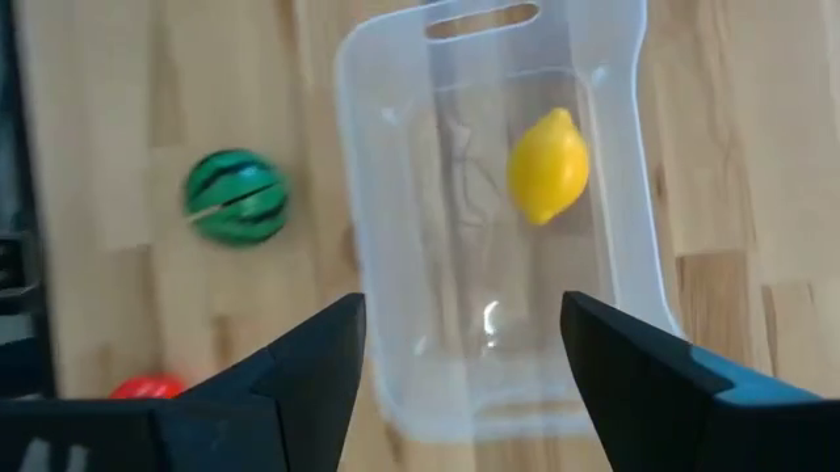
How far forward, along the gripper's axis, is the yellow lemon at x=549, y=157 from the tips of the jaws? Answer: 139 millimetres.
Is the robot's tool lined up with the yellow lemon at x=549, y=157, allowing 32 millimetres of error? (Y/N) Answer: N.
